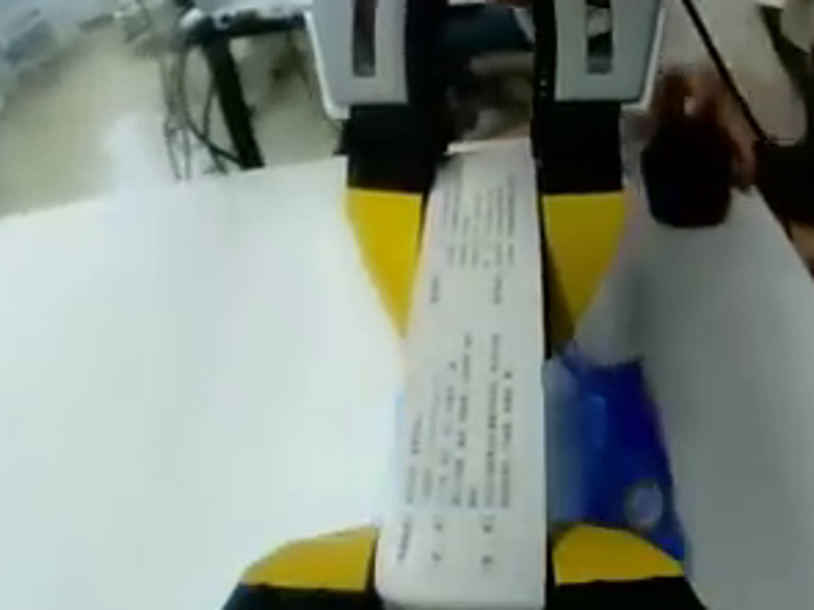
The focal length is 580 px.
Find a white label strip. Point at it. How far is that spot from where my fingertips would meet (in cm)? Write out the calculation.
Where the fingertips would meet: at (451, 491), depth ≈ 12.4 cm
White label strip: at (462, 536), depth ≈ 8.8 cm
Ahead = object depth − fingertip depth = 8.8 − 12.4 = -3.6 cm
Right of the fingertips ≈ 0.2 cm
Down from the fingertips ≈ -0.7 cm
Straight-line distance = √(ahead² + right² + down²) = √((-3.6)² + 0.2² + (-0.7)²) = 3.7 cm
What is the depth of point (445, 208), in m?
0.140
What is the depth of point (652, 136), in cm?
39.2
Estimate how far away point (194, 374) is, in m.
0.300
